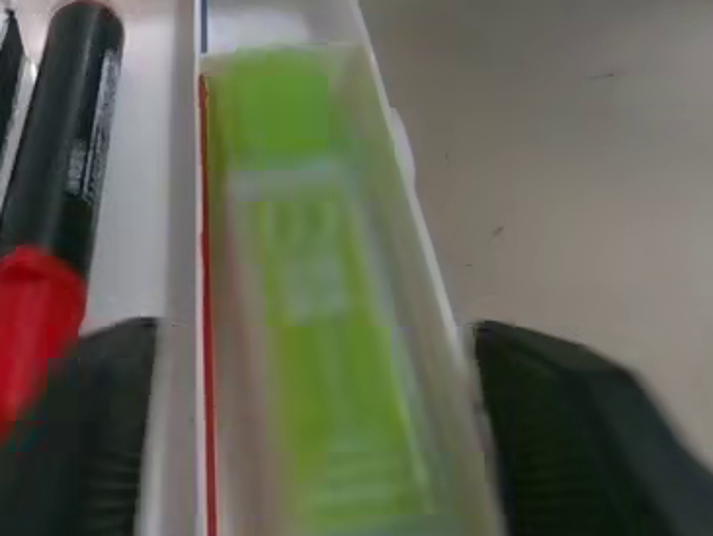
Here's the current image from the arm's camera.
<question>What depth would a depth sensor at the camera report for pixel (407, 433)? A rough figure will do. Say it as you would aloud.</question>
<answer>eleven centimetres</answer>
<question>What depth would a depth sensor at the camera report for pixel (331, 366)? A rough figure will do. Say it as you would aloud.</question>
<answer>twelve centimetres</answer>
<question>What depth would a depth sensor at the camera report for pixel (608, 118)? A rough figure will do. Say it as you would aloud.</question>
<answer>eighteen centimetres</answer>
